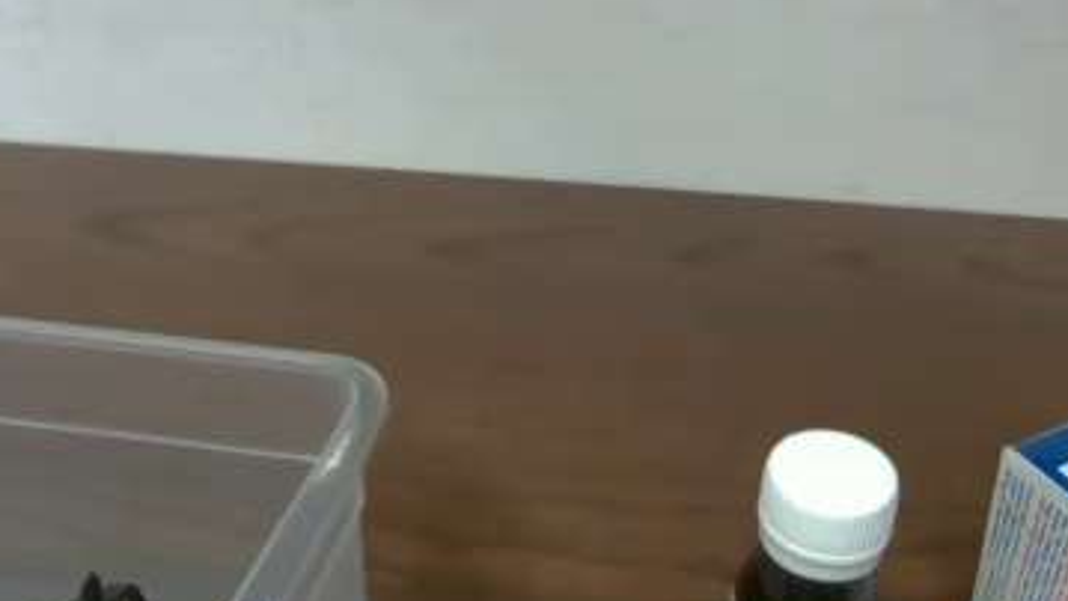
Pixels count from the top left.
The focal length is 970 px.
[INFO] the white cap - width: 27 millimetres.
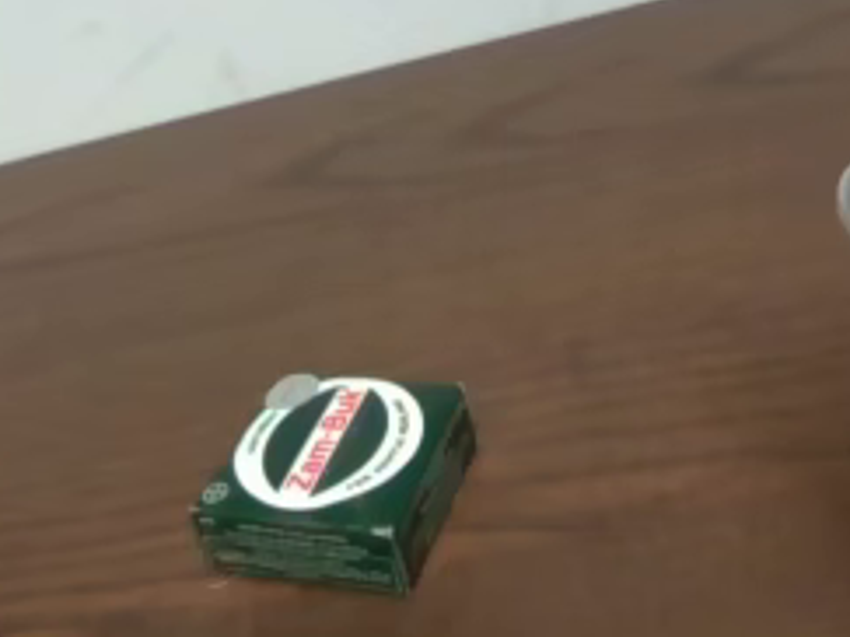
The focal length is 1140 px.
[INFO] the small green box - width: 66 millimetres.
